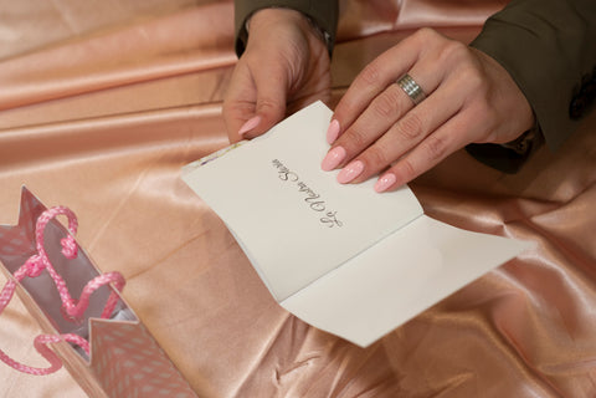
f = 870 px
Input: What depth would a depth sensor at the camera report for the open card seen at [337, 234]?
Output: Depth: 57 centimetres.
Input: If you measured the open card seen at [337, 234] with a tape, what would you get along its longest side?
Output: It comes to about 19 centimetres.
